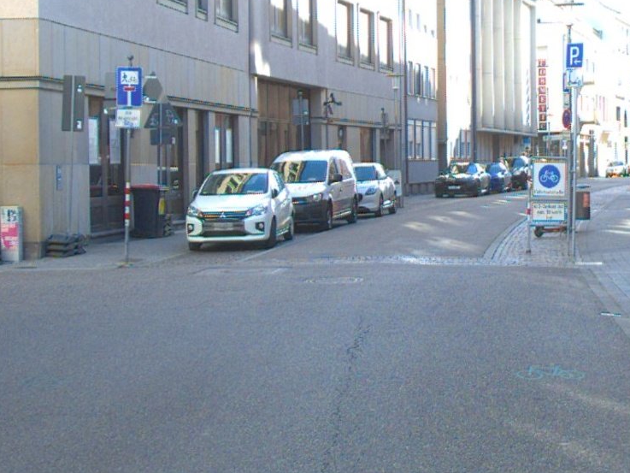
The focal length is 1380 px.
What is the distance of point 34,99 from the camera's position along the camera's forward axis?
24.5m

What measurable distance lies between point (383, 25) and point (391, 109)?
3271mm

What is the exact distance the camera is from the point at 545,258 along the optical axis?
22739 millimetres

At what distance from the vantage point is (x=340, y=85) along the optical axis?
49185 mm

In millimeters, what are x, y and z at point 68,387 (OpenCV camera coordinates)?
(-1745, 1021, 10131)

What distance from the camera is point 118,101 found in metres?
23.1

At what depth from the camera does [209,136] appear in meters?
35.3

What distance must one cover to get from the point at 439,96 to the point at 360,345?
56767 mm

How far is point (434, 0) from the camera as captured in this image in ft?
212

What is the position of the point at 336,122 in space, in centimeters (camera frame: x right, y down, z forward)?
(77, -379, 4853)

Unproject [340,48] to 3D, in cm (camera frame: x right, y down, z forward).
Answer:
(92, -638, 4910)

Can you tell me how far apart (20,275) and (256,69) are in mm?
19378

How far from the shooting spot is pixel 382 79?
5509 cm

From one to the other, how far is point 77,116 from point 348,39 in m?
27.1

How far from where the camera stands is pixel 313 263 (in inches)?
873

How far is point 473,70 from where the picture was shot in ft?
243

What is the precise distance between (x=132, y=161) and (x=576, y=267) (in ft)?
38.1
